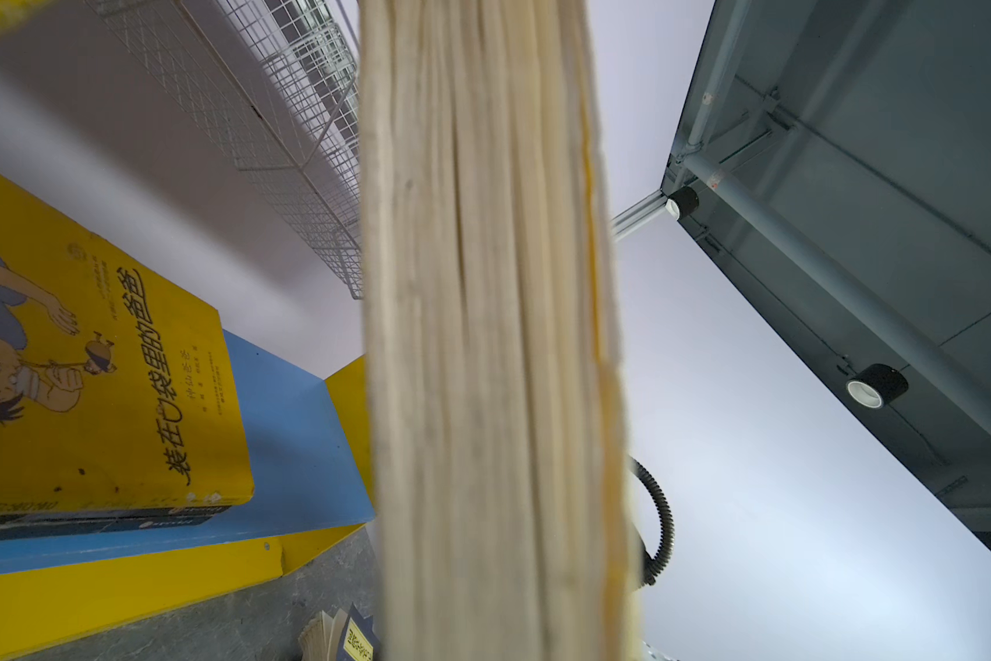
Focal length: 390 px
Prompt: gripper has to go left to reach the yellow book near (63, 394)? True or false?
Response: true

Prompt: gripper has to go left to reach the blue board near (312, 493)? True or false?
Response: true

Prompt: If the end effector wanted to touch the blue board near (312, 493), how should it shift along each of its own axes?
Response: Shift 0.145 m left, 0.222 m down and 0.237 m forward.

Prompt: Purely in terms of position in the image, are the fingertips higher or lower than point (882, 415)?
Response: The fingertips are lower in the image.

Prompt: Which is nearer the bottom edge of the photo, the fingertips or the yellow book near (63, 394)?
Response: The fingertips are nearer the bottom of the photo than the yellow book near (63, 394).

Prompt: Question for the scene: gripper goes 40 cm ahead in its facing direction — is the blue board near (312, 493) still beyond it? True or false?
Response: false

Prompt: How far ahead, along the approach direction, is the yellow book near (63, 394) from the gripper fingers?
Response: 0.085 m in the pointing direction.

